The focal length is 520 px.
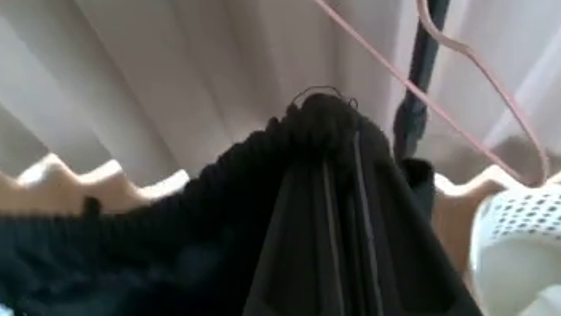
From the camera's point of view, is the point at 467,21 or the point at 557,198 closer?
the point at 467,21

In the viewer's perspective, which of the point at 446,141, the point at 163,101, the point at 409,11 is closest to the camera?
the point at 409,11

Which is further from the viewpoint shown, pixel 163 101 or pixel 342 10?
pixel 163 101

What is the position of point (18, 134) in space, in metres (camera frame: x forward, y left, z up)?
(1.339, 0.657, 0.058)

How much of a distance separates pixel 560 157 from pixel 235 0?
822mm

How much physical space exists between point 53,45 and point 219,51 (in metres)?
0.27

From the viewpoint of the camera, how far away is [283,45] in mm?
853

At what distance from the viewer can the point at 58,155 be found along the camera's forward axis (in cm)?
136.5

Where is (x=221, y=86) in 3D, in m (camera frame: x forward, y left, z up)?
(1.019, 0.112, 0.137)

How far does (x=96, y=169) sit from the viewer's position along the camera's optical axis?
1450 millimetres

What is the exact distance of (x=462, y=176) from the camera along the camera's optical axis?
4.252 ft

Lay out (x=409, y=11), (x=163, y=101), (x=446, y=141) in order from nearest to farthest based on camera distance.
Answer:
(x=409, y=11), (x=163, y=101), (x=446, y=141)

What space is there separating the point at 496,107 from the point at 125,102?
0.72 m

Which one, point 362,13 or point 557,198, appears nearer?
point 362,13

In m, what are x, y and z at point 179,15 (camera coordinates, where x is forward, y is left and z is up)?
(0.827, 0.155, 0.222)

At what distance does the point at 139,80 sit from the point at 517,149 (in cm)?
81.9

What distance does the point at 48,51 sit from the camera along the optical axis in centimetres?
89.6

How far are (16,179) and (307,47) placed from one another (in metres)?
1.04

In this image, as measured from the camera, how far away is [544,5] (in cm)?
72.1

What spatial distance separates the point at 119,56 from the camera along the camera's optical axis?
0.81m

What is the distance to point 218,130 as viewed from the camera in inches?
44.37

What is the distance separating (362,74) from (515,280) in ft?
2.11

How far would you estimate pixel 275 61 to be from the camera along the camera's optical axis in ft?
2.89
